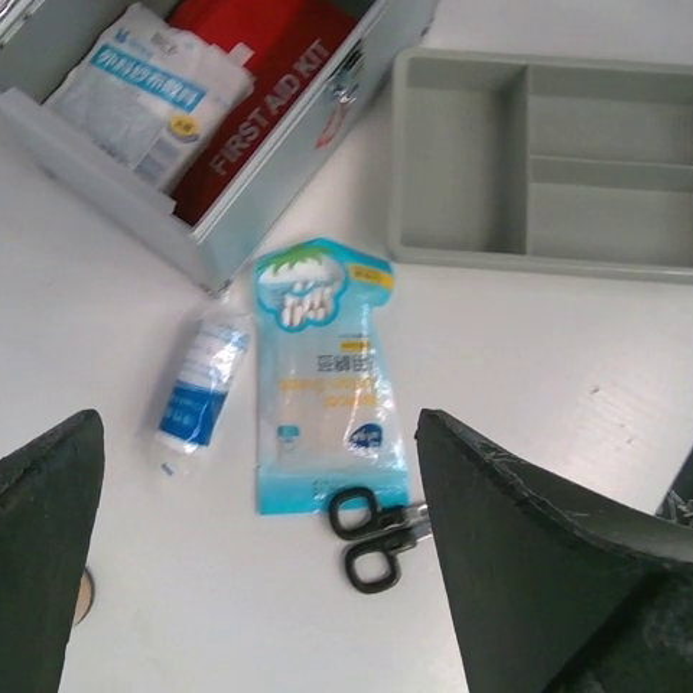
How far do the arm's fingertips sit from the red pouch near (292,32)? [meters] roughly 0.344 meters
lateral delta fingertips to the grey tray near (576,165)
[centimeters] 20.4 centimeters right
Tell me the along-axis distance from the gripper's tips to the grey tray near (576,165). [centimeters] roughly 26.8 centimeters
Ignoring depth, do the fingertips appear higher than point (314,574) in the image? yes
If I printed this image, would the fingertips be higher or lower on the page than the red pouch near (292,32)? lower
